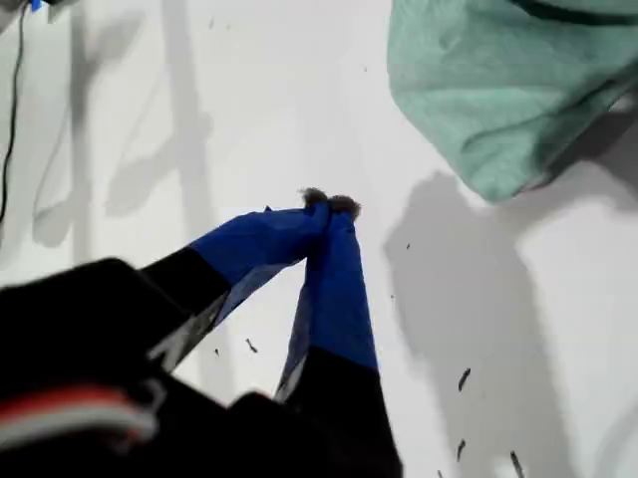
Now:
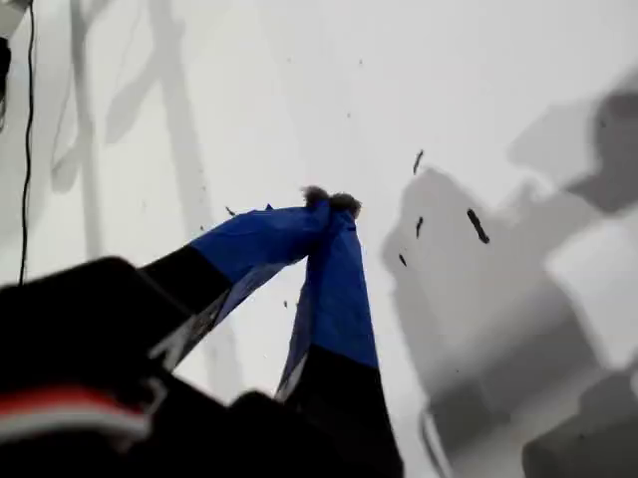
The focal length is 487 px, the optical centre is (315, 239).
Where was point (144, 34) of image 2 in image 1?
[164, 128]
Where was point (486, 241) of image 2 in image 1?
out of view
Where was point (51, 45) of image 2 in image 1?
[43, 82]
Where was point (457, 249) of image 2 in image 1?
out of view
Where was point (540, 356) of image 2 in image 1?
out of view
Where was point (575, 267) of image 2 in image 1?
out of view
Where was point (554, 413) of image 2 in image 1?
out of view
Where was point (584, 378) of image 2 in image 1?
out of view
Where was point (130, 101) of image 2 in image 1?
[140, 188]
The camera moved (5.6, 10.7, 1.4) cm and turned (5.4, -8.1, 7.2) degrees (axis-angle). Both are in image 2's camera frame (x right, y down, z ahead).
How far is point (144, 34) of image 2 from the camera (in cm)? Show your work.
Same point in image 1: (164, 128)
Lens distortion: small
Without the rotation = (164, 128) rotated by (-5.4, 8.1, -7.2) degrees = (229, 193)
Parallax in y = 193 - 34 = 159 px
Pixels from centre = 193 - 239 = -46 px
Depth = (focal length · move down - pixels from centre · move ahead) / parallax = (487 · 10.7 - (-46) · 1.4) / 159 = (5210.9 - (-64.4)) / 159 = 5275.3 / 159 = 33.2 cm
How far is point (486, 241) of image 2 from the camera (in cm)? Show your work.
Same point in image 1: out of view, so can't triangulate
Depth ≈ 18.8 cm
